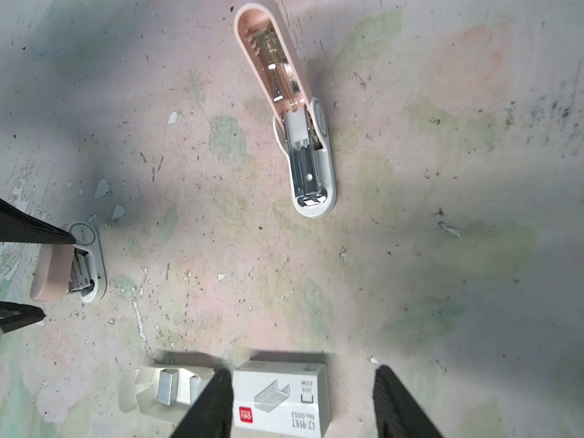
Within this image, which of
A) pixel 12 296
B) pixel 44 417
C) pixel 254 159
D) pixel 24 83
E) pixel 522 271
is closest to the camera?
pixel 522 271

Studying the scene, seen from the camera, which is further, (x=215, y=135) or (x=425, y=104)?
(x=215, y=135)

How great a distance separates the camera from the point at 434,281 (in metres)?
0.150

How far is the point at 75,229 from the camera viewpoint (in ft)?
0.844

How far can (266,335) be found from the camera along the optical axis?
18.8 cm

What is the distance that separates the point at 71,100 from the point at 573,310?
0.447 meters

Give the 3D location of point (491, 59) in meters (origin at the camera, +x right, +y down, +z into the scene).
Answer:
(0.107, -0.081, 0.151)

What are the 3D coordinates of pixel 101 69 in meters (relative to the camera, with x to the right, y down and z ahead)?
(-0.198, -0.146, 0.304)

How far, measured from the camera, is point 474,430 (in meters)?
0.135

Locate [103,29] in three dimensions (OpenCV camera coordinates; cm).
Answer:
(-20.0, -18.9, 31.2)

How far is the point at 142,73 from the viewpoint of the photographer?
0.900ft

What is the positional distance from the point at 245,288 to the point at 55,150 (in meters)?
0.282

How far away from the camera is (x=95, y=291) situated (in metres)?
0.251

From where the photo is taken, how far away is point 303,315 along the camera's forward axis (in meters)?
0.178

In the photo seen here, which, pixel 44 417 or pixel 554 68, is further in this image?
pixel 44 417

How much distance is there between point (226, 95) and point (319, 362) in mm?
192

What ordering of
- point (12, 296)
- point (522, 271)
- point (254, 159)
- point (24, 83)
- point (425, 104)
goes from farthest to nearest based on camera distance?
point (24, 83), point (12, 296), point (254, 159), point (425, 104), point (522, 271)

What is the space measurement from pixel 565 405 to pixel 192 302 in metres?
0.216

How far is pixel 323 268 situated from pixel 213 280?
8.4cm

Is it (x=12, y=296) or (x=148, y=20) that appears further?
(x=12, y=296)

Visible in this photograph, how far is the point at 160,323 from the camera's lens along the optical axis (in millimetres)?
227

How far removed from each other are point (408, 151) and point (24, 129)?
0.441m

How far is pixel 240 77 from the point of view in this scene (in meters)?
0.223
